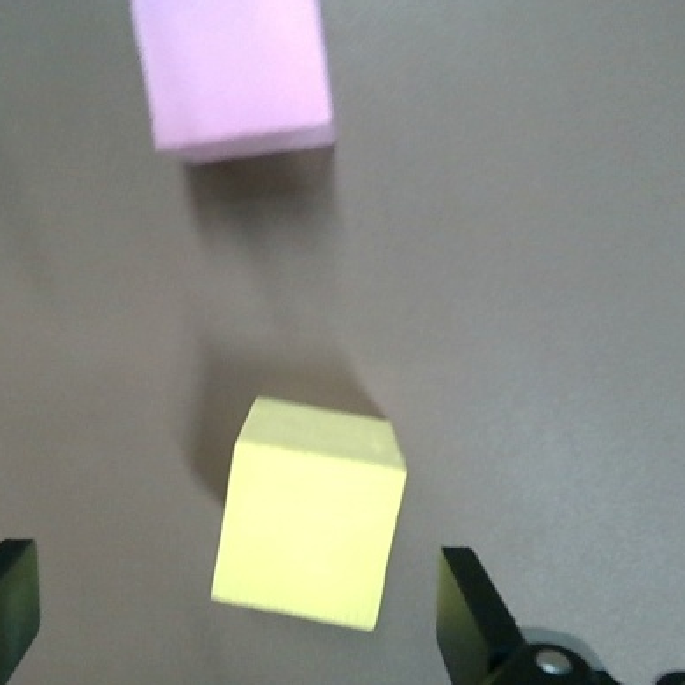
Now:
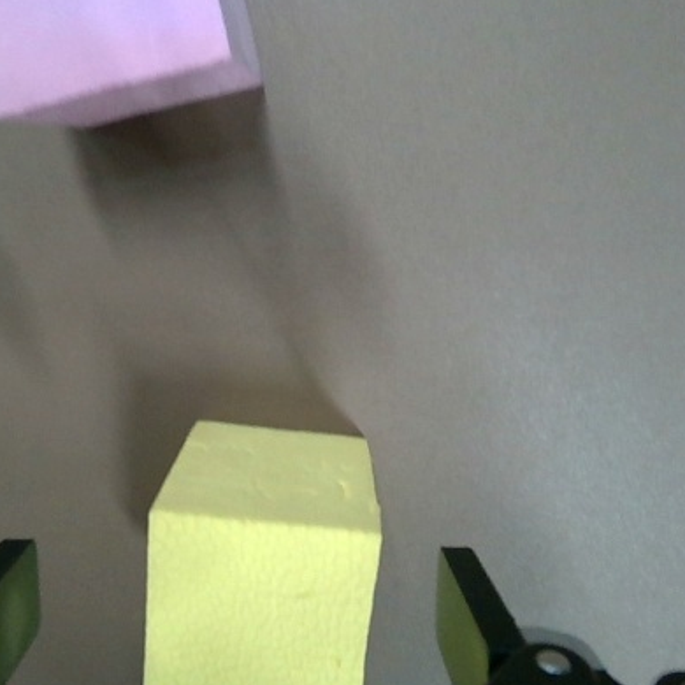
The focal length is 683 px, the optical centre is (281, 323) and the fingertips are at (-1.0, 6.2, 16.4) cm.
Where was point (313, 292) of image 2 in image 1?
[356, 303]
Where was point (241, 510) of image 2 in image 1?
[302, 448]
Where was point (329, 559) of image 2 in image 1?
[365, 488]
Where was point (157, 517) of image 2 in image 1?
[241, 445]
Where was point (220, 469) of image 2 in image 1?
[281, 427]
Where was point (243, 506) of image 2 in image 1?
[303, 446]
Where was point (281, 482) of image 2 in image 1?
[328, 438]
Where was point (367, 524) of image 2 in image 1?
[396, 464]
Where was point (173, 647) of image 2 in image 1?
[240, 552]
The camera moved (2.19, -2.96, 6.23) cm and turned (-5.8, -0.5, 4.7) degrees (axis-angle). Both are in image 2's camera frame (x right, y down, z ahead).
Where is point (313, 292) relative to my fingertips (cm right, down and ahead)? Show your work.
Same point in image 1: (356, 303)
Lens distortion: small
Without the rotation = (356, 303) rotated by (5.8, 0.5, -4.7) degrees = (358, 227)
Disparity in y = 227 − 292 = -65 px
Pixels from centre = 227 − 323 = -96 px
Depth = (focal length × move down − pixels from centre × move ahead) / disparity = (683 × (-2.96) − (-96) × 6.23) / (-65) = (-2021.68 − (-598.08)) / (-65) = -1423.6 / (-65) = 21.9 cm
Right of the camera = (x − centre x) × depth / focal length = (313 − 281) × 21.9 / 683 = 1.0 cm
Down from the camera = (y − centre y) × depth / focal length = (292 − 323) × 21.9 / 683 = -1.0 cm
From the fingertips = (right, down, depth) − fingertips = (1.0, -1.0, 21.9) − (-1.0, 6.2, 16.4) = (2.0, -7.2, 5.5) cm
Between the fingers? no
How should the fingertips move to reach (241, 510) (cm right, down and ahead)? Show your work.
Same point in image 1: (302, 448)
Lens distortion: small
Without the rotation = (302, 448) rotated by (5.8, 0.5, -4.7) degrees = (315, 375)
Disparity in y = 375 − 510 = -135 px
Pixels from centre = 375 − 323 = 52 px
Depth = (focal length × move down − pixels from centre × move ahead) / disparity = (683 × (-2.96) − 52 × 6.23) / (-135) = (-2021.68 − 323.96) / (-135) = -2345.64 / (-135) = 17.4 cm
Right of the camera = (x − centre x) × depth / focal length = (241 − 281) × 17.4 / 683 = -1.0 cm
Down from the camera = (y − centre y) × depth / focal length = (510 − 323) × 17.4 / 683 = 4.8 cm
From the fingertips = (right, down, depth) − fingertips = (-1.0, 4.8, 17.4) − (-1.0, 6.2, 16.4) = (0.0, -1.4, 1.0) cm
Between the fingers? maybe
